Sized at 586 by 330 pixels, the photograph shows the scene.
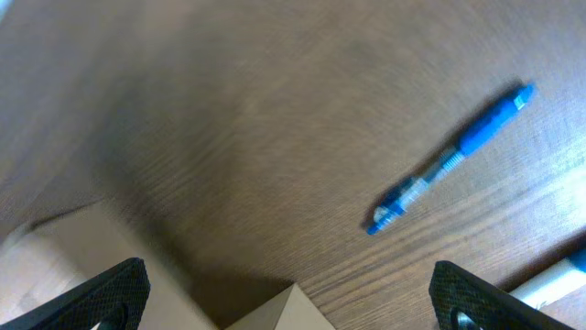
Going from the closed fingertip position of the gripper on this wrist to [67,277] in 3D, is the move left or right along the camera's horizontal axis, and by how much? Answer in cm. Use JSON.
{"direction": "left", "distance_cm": 14.5}

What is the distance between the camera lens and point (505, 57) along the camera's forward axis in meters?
0.189

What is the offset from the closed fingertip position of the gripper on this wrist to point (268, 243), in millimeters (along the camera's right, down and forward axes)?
(-19, 36, 169)

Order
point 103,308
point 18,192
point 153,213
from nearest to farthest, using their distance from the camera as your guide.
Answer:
point 103,308 < point 153,213 < point 18,192

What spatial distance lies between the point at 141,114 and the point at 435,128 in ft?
0.814

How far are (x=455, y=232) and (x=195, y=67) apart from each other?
243 millimetres

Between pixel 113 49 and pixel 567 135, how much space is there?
356mm

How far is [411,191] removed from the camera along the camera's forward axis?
0.701 ft

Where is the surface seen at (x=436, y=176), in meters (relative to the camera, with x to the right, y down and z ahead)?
(0.103, 0.009, 0.208)

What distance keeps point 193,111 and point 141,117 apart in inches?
2.20

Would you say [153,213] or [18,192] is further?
[18,192]

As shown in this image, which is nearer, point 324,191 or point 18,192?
point 324,191

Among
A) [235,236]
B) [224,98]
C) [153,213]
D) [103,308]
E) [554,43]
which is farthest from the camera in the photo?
[153,213]

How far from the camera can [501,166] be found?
0.202 metres

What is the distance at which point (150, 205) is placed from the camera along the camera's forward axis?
0.291 metres

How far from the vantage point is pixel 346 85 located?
0.718 ft

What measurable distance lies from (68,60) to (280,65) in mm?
213

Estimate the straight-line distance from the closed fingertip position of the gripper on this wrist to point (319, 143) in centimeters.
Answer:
14.9

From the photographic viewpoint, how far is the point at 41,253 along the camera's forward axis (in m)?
0.190

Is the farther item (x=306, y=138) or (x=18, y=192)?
(x=18, y=192)

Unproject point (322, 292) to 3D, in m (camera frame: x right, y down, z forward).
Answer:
(0.029, 0.113, 0.260)

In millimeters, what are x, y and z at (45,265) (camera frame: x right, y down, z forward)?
(-160, 66, 192)

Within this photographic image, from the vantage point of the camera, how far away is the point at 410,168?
0.219 m

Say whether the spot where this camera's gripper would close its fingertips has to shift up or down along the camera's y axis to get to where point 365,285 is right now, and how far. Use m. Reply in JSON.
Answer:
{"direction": "down", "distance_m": 0.067}

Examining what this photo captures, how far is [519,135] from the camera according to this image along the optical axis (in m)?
0.196

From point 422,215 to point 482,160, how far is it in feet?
0.186

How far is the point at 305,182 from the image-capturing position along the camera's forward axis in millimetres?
243
